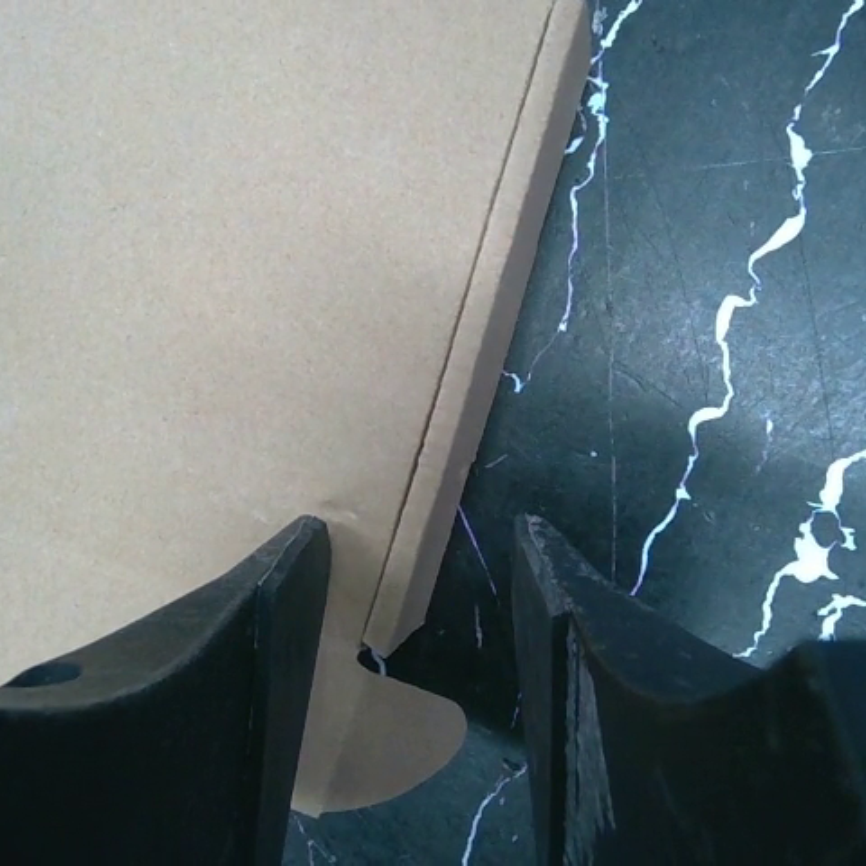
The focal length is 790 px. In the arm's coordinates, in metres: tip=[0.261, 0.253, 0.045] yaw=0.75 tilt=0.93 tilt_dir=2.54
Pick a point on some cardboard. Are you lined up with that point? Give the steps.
Cardboard: at (112, 242)
Going straight down, the gripper lands at: (419, 532)
Gap right in the picture ~ -0.063 m
Gap up in the picture ~ 0.059 m
Picture right, in the arm's axes = (cos(yaw), sin(yaw)) = (cos(0.75), sin(0.75)) = (0.732, 0.682)
Picture up, in the arm's axes = (-sin(yaw), cos(yaw)) = (-0.682, 0.732)
Move = gap right * picture right + gap up * picture up = -0.063 * (0.732, 0.682) + 0.059 * (-0.682, 0.732) = (-0.086, 0.000) m
New position = tip + move = (0.261, 0.253) + (-0.086, 0.000) = (0.175, 0.253) m
Length of the move = sqrt((-0.086)**2 + 0.000**2) = 0.086 m
Lined up (within 0.02 m)? 0.086 >= 0.02, so no
